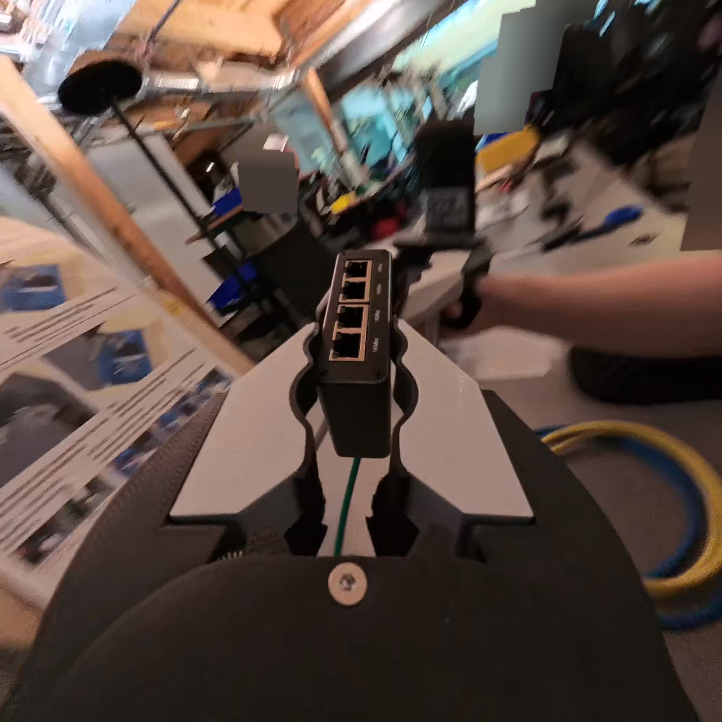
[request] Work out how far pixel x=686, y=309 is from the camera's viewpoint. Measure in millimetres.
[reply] 289
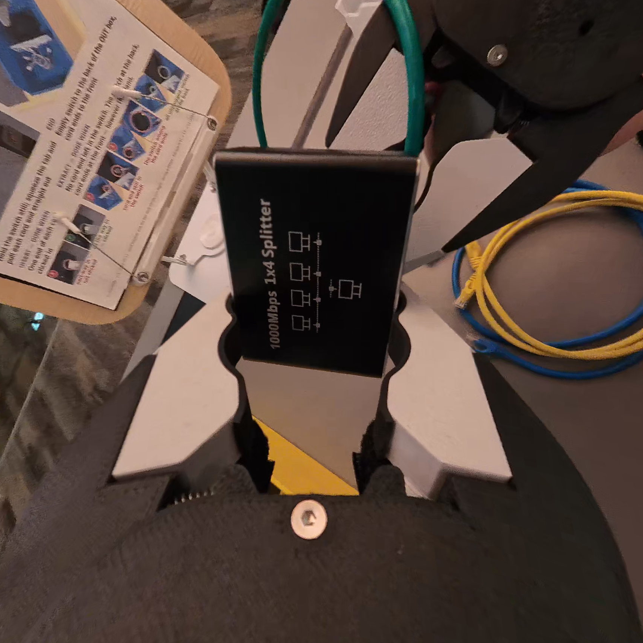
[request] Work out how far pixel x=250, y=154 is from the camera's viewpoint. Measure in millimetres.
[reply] 89
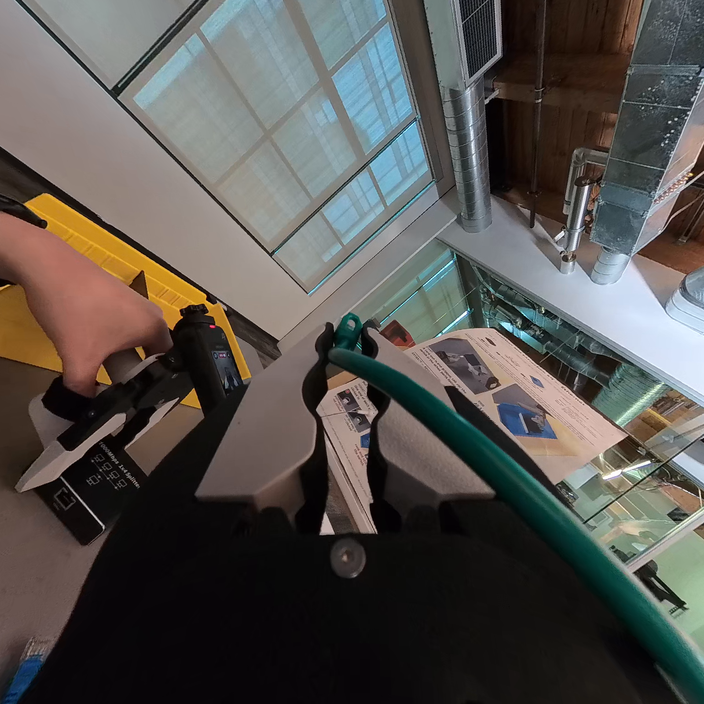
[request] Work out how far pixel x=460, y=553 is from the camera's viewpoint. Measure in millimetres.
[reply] 51
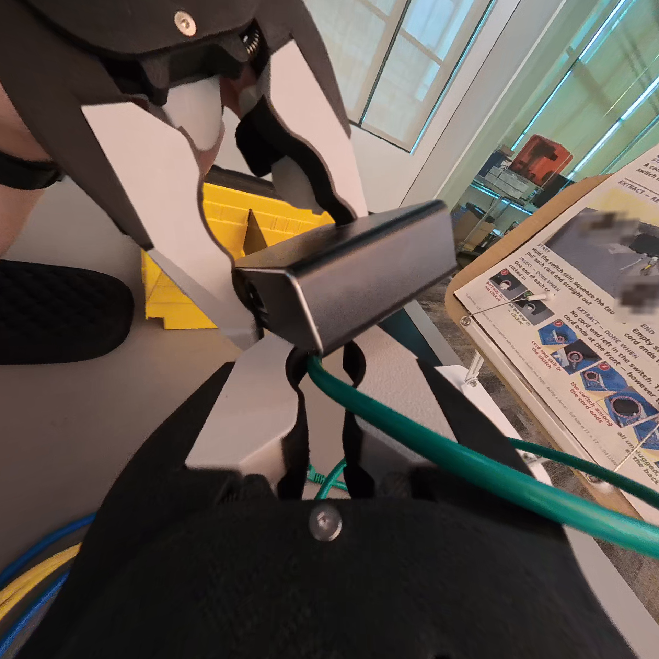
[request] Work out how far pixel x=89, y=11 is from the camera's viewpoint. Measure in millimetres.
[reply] 74
